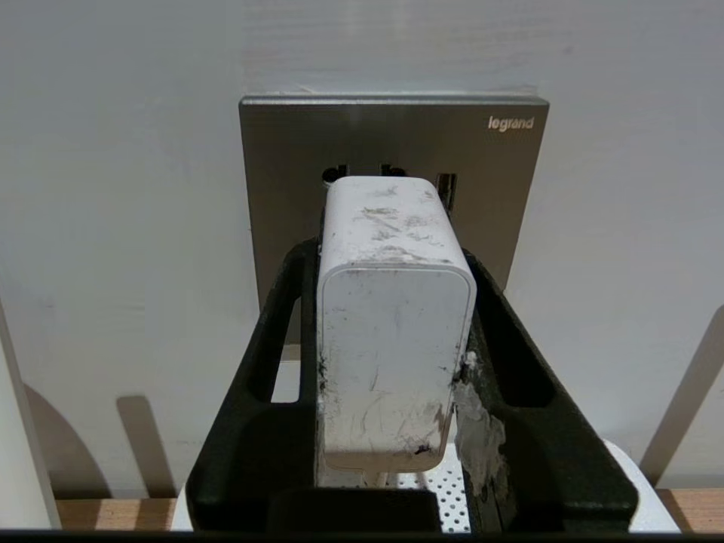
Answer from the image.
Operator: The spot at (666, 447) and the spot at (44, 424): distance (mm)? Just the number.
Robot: 294
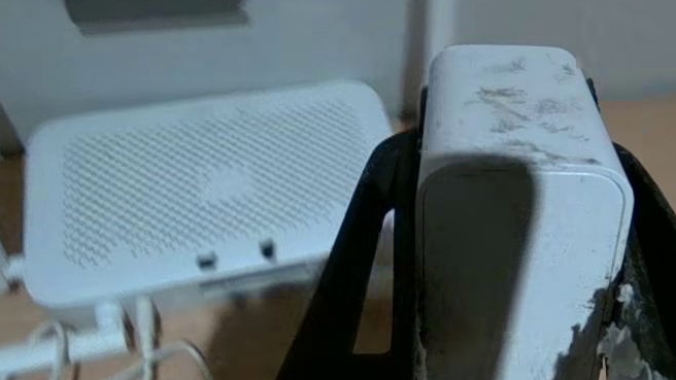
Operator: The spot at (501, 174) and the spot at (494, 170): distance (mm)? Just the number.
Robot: 1
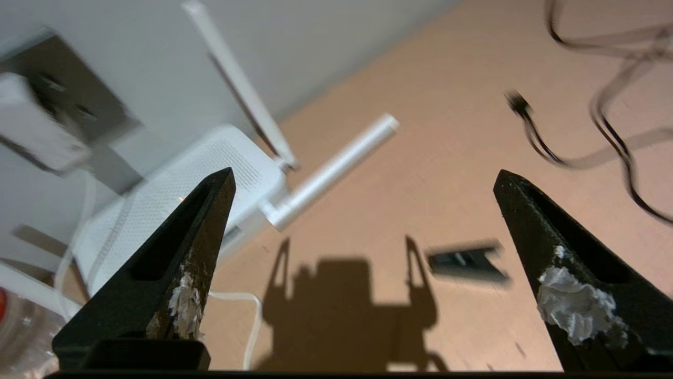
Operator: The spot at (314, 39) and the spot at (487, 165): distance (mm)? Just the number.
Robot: 248
